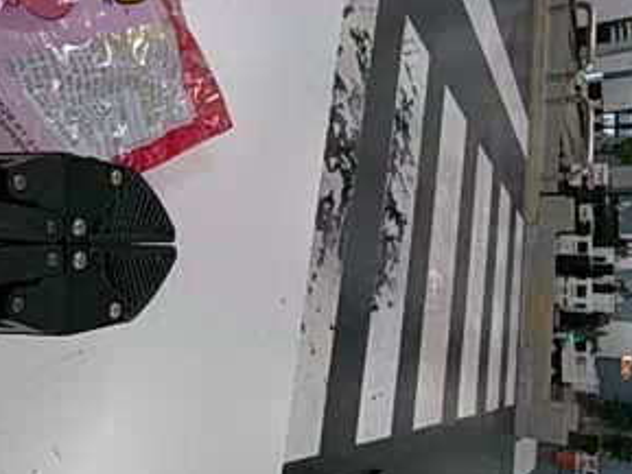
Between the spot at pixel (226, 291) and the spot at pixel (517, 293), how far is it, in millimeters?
I get 5794 mm.

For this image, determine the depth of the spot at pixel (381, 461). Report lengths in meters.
Looks like 2.402 m.

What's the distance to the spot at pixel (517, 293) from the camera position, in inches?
Its depth is about 219.3 in.

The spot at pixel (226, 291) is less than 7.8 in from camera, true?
No.

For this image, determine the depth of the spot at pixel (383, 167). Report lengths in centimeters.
It's roughly 238.9 cm from the lens.

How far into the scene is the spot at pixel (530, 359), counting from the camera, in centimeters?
594.0 cm.

